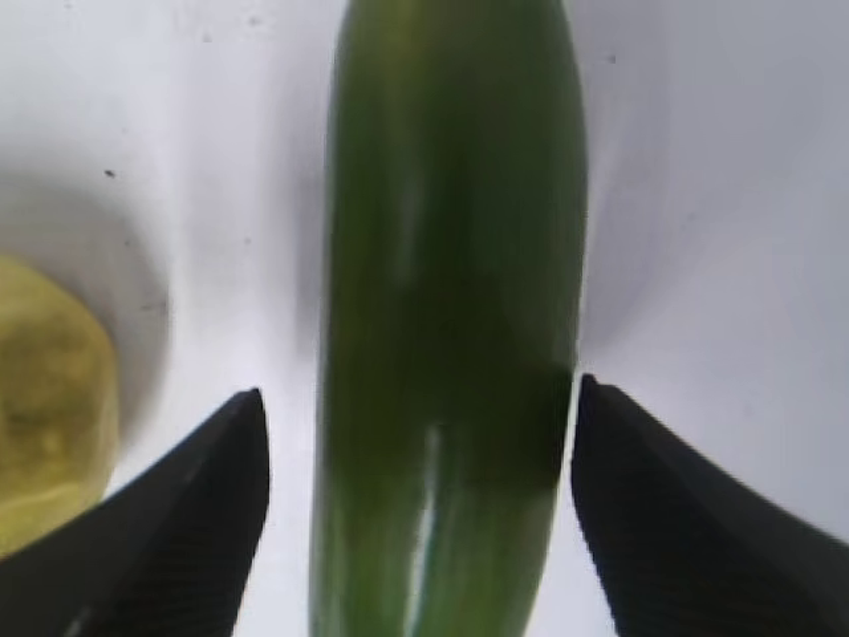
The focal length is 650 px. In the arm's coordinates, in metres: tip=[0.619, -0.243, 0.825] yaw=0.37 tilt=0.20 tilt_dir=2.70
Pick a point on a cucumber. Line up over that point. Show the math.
Cucumber: at (451, 320)
Where the gripper would land: (421, 431)
Offset right in the image ~ 0.007 m
Offset up in the image ~ 0.025 m
Image right, in the arm's axes = (cos(yaw), sin(yaw)) = (cos(0.37), sin(0.37)) = (0.932, 0.362)
Image up, in the arm's axes = (-sin(yaw), cos(yaw)) = (-0.362, 0.932)
Move = offset right * image right + offset up * image up = 0.007 * (0.932, 0.362) + 0.025 * (-0.362, 0.932) = (-0.003, 0.026) m
Goal = tip + move = (0.619, -0.243) + (-0.003, 0.026) = (0.616, -0.217) m
Distance to move = sqrt((-0.003)**2 + 0.026**2) = 0.026 m
Lined up already (within 0.02 m)? 0.026 >= 0.02, so no
